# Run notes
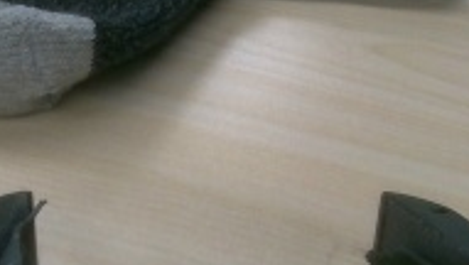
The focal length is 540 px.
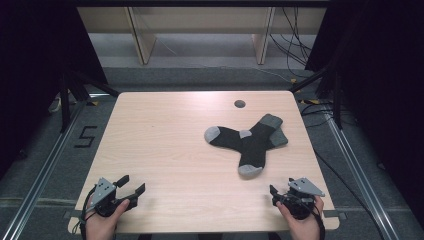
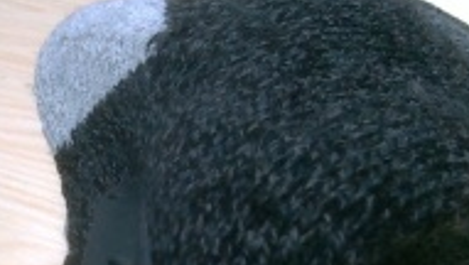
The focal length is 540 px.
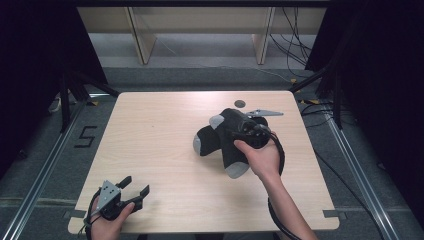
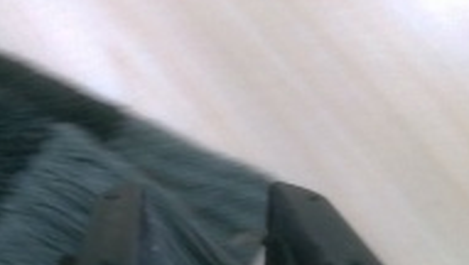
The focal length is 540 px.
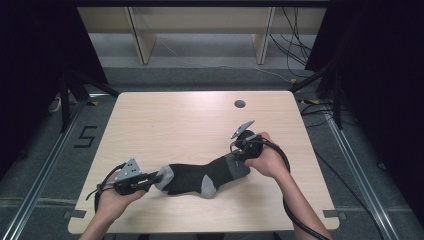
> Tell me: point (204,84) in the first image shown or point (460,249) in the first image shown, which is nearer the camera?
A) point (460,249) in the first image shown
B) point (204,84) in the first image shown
A
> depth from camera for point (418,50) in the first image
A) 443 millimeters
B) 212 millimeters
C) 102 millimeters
B
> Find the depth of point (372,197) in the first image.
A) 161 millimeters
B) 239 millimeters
A
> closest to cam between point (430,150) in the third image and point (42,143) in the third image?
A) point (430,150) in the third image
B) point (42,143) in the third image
A
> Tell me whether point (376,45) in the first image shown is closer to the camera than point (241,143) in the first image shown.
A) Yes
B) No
B
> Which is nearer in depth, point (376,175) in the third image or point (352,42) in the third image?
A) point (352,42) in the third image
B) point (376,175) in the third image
B
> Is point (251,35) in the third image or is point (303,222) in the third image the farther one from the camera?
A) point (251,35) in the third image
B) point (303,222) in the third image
A
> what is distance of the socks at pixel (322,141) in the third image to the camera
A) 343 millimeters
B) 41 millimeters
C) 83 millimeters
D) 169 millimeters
C
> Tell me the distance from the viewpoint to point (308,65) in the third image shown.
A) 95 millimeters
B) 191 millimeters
A
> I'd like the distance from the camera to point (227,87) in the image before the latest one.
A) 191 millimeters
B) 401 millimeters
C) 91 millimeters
A
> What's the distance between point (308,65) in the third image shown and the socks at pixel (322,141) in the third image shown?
17 millimeters
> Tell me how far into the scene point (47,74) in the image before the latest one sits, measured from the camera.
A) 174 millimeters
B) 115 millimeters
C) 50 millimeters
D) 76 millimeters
A
